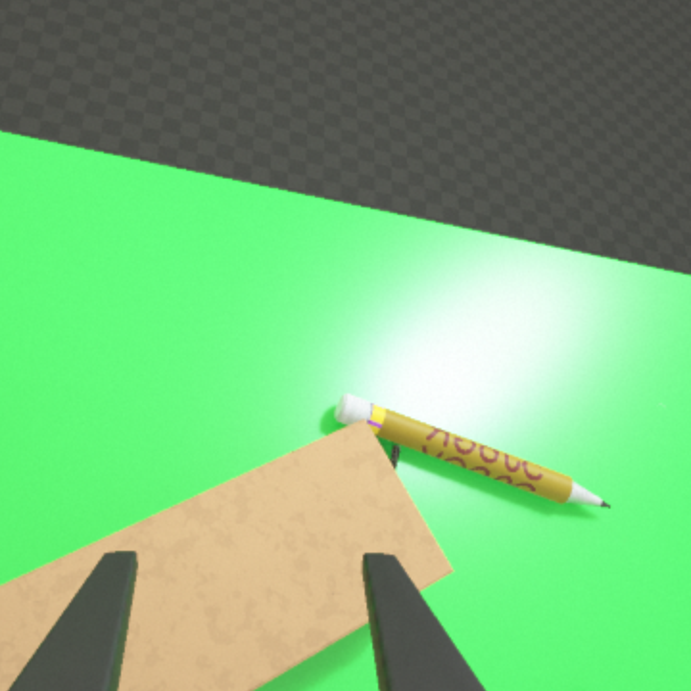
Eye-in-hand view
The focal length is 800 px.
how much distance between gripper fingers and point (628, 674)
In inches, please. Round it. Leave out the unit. 7
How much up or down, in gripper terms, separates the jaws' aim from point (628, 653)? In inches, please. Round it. 4 down
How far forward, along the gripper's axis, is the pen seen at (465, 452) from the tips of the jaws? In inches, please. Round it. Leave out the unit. 4
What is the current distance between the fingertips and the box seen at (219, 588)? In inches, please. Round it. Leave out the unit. 2
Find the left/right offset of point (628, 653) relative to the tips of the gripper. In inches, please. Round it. 5 to the right
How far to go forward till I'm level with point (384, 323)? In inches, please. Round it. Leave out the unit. 6
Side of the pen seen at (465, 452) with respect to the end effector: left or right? right
